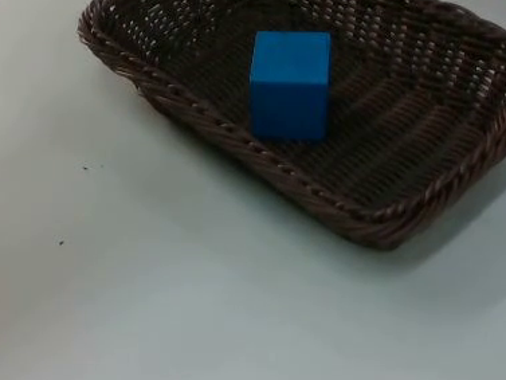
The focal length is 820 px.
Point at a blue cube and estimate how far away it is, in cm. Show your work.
Location: (291, 61)
Endpoints: (288, 138), (290, 32)
Size in the image = sqrt((290 - 288)^2 + (138 - 32)^2) = 106 px
Actual size ≈ 6.9 cm
Depth = focal length * actual size / size in the image = 820 * 6.9 / 106 = 53.4 cm
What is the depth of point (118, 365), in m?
0.454
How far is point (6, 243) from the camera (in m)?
0.517
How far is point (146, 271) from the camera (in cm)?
49.6
